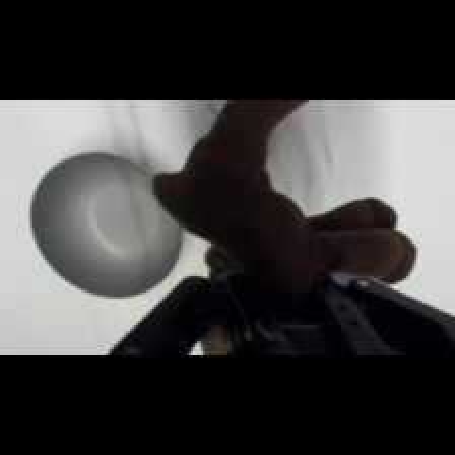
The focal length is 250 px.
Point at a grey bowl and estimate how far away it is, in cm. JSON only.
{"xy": [102, 226], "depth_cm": 33.9}
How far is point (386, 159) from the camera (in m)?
0.32
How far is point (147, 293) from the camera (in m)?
0.37
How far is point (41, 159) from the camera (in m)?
0.32
